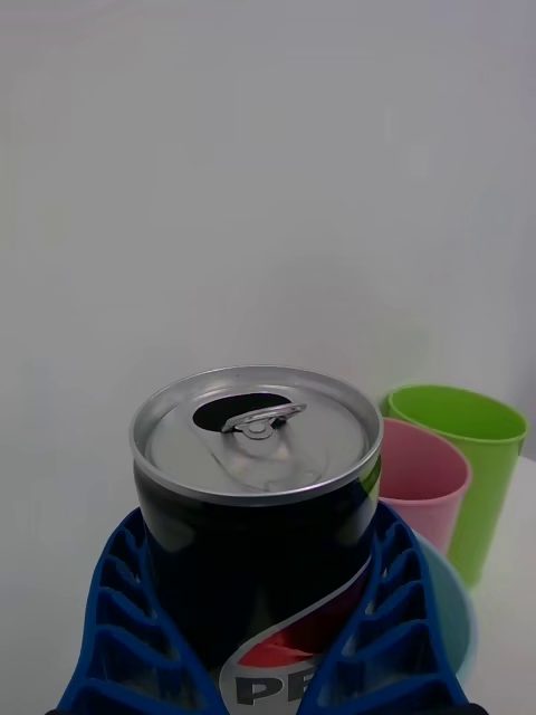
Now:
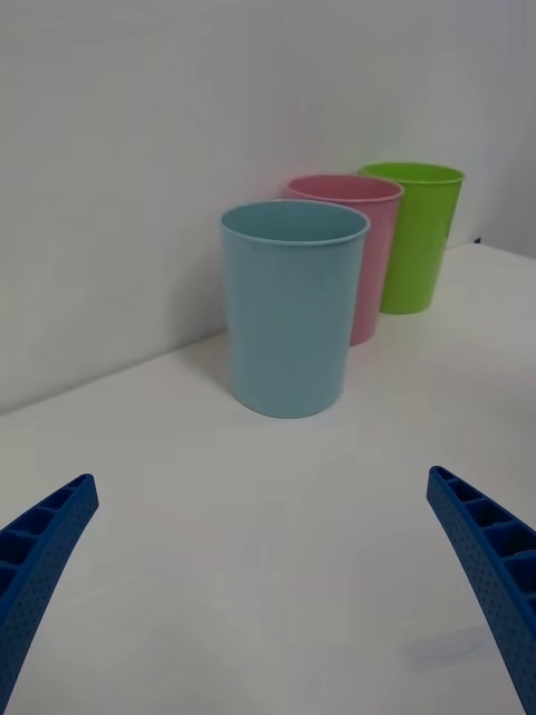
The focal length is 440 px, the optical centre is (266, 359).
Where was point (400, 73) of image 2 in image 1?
[429, 291]
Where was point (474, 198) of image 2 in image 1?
hidden
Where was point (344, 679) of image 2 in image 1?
out of view
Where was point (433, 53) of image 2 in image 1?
[462, 268]
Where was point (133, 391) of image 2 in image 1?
out of view
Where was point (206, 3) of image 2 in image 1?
[198, 234]
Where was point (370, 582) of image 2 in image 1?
out of view
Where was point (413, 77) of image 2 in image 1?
[442, 294]
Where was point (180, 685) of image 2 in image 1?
out of view
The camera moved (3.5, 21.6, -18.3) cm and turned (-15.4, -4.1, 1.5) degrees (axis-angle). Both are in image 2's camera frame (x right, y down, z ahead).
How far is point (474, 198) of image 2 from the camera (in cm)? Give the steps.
Match in image 1: hidden, so can't triangulate
Depth by eye ≈ 99.4 cm
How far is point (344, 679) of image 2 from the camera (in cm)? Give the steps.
Match in image 1: out of view, so can't triangulate
Depth by eye ≈ 30.7 cm
